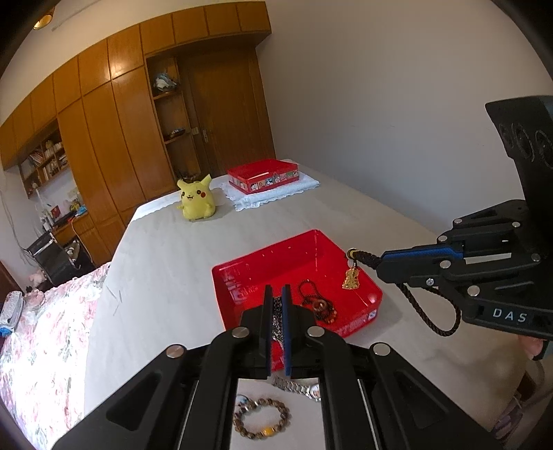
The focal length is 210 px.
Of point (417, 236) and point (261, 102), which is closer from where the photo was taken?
point (417, 236)

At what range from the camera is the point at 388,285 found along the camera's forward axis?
0.39 m

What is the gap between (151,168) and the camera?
5.889 ft

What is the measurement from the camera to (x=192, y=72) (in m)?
1.87

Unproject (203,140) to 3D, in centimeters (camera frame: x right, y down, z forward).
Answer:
(-93.6, -120.3, 239.2)

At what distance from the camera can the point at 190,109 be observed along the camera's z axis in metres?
2.08

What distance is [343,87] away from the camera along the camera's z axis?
1.16m

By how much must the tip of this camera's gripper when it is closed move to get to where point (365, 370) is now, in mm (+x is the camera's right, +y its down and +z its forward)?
(33, 15, -68)

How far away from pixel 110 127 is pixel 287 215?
2060 millimetres

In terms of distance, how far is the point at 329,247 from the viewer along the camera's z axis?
0.45m

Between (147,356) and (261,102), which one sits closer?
(147,356)

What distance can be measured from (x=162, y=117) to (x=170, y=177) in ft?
2.31

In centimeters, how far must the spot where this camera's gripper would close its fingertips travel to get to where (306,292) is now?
30.7

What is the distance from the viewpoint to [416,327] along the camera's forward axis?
29.4cm

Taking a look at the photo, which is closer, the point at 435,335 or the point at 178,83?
the point at 435,335

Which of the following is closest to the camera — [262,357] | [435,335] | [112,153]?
[262,357]

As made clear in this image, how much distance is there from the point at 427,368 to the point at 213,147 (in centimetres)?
284.1

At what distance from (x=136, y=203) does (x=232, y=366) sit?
2373 millimetres

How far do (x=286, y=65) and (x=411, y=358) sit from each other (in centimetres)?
234.5

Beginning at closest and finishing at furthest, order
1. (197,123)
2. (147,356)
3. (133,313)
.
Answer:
(147,356) < (133,313) < (197,123)

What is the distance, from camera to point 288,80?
172.7cm

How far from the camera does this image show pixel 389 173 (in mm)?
1164

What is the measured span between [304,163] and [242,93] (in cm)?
129.8

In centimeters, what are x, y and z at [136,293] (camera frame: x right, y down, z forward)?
(-38.7, 15.9, 47.5)

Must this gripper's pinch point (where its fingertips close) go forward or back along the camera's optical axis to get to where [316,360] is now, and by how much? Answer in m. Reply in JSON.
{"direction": "back", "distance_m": 0.061}

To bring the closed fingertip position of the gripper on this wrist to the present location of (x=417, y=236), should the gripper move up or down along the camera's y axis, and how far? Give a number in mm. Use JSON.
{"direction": "up", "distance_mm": 32}

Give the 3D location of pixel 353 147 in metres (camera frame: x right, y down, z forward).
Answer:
(0.556, -0.636, 1.374)
